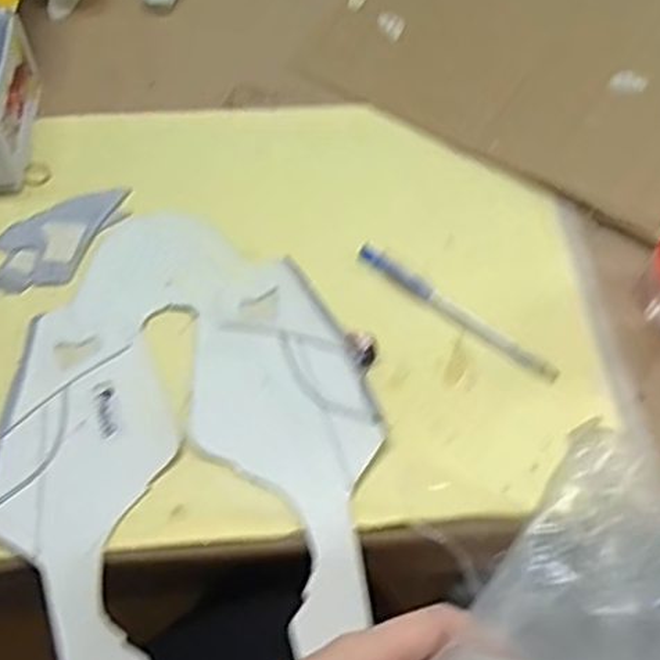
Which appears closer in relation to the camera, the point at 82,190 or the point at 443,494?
the point at 443,494

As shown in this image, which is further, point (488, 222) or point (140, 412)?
point (488, 222)

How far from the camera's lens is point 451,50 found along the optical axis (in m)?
0.576

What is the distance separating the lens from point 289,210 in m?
0.513

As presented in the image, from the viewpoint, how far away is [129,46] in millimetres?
588

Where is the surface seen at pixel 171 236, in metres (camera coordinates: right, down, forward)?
(-0.100, -0.059, 0.497)

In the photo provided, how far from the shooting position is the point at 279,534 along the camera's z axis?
0.407 meters

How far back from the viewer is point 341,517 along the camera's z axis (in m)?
0.410

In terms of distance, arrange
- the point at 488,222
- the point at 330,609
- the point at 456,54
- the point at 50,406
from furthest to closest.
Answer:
1. the point at 456,54
2. the point at 488,222
3. the point at 50,406
4. the point at 330,609

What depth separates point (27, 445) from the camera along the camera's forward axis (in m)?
0.421

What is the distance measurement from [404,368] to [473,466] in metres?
0.069

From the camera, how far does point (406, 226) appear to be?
510 mm

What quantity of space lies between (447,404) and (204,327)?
0.491 ft

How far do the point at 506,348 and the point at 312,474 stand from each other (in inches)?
5.48

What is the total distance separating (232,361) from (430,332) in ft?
0.390

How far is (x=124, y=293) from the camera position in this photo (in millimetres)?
476

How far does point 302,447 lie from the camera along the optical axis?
0.428 m

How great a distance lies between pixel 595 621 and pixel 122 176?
0.397 meters

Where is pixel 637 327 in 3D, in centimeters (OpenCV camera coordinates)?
(18.6, -0.1, 47.6)

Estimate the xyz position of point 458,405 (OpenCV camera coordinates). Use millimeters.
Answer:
(73, 43, 449)

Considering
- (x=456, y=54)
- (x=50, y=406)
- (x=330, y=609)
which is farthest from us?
(x=456, y=54)

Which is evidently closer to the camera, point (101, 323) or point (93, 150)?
point (101, 323)

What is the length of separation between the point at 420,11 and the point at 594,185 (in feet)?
0.644
